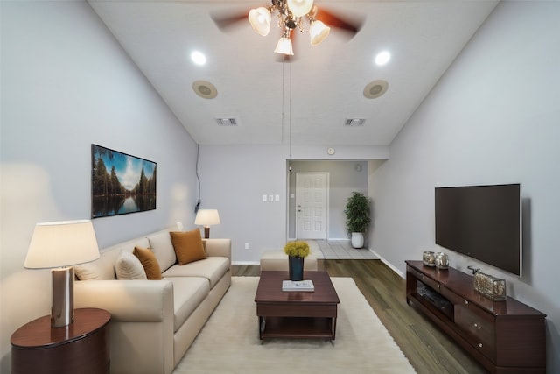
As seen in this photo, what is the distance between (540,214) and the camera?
193cm

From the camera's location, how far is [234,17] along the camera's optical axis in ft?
6.57

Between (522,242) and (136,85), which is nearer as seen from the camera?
(522,242)

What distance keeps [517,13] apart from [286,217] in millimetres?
3909

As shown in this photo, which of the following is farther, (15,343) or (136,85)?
(136,85)

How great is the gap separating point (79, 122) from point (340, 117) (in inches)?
128

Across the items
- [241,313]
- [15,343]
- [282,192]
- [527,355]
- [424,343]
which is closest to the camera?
[15,343]

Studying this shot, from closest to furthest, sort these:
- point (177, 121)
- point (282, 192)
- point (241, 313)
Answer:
1. point (241, 313)
2. point (177, 121)
3. point (282, 192)

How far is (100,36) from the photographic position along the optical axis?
96.3 inches

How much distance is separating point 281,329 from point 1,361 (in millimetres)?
1862

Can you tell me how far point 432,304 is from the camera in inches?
104

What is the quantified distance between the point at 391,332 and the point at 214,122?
3.67m

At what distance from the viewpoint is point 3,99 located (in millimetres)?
1579

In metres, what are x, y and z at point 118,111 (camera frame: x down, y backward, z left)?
(-0.78, -2.69, 1.67)

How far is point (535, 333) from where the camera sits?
180 centimetres

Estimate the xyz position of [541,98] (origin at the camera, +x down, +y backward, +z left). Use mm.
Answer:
(-659, -1937, -1949)

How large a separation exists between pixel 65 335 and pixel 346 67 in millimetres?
3413

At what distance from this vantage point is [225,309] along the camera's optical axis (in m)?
2.93

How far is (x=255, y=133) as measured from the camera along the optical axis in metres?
4.53

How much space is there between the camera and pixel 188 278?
2656 mm

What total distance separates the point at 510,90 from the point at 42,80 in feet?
12.0

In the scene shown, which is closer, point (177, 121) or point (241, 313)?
point (241, 313)

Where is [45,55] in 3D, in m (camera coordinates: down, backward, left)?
(-0.95, -1.88, 1.70)
